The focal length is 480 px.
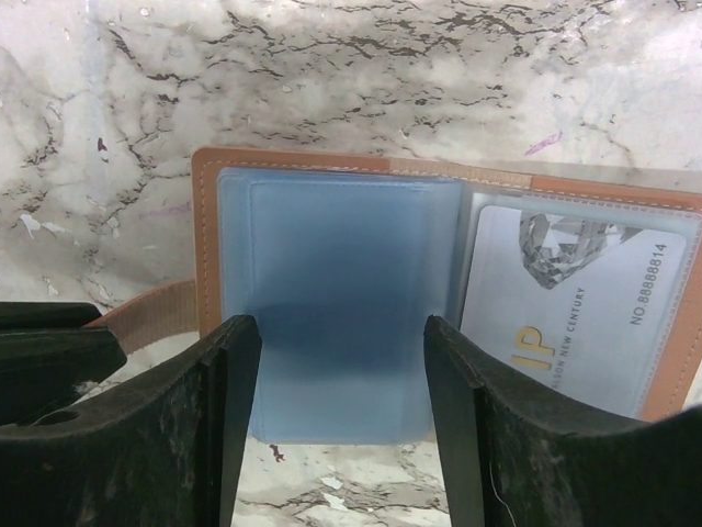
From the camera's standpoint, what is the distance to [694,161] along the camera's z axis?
13.2 cm

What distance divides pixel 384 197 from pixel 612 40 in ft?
0.242

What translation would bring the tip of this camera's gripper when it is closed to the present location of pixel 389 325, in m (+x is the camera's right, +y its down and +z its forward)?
(0.016, 0.000, 0.003)

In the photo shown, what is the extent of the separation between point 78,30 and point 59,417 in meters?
0.131

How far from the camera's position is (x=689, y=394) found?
6.17 inches

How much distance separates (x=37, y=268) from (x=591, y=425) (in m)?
0.199

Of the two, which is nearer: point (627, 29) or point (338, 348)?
point (627, 29)

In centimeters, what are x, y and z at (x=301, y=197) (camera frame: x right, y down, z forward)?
(-1.4, -1.9, 13.9)

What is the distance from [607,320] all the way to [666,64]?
0.235 ft

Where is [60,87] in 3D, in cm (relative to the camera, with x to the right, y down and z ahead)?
(-9.6, -5.9, 15.8)

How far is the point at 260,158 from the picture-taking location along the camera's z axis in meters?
0.148

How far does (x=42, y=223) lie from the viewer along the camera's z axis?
0.584 ft

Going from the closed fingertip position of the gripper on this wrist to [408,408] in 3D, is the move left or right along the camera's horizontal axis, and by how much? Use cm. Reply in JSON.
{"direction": "right", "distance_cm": 2.4}

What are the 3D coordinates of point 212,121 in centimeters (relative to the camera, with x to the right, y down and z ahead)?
(-4.4, -4.6, 15.3)

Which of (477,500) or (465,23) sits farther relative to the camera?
(465,23)

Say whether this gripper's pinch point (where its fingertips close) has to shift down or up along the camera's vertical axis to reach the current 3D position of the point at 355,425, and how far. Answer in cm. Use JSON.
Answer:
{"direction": "down", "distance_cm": 3.7}

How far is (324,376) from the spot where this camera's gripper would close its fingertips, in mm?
21

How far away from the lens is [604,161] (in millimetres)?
137

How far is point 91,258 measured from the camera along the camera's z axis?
0.590 feet

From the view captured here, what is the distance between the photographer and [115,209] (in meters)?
0.170

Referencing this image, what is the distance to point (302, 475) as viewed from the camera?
200 mm

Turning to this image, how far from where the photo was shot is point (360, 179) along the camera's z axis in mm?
138

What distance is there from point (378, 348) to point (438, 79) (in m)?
0.084

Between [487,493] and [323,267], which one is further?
[323,267]

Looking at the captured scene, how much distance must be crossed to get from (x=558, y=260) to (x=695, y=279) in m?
0.037
